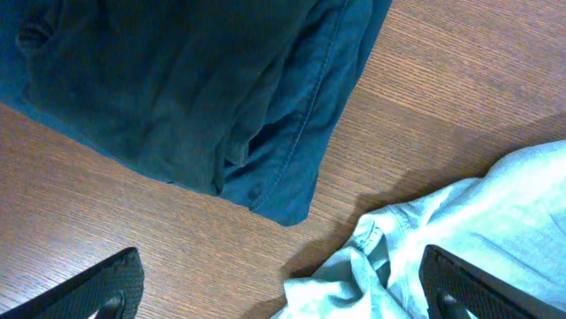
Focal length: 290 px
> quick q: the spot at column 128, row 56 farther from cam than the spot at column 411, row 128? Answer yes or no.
No
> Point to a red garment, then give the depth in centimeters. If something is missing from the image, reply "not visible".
not visible
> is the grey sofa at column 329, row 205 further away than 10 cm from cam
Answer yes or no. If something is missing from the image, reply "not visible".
not visible
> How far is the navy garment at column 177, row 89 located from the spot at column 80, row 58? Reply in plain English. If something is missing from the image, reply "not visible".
They're about 5.8 cm apart.
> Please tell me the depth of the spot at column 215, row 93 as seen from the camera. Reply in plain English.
15.1 cm from the camera.
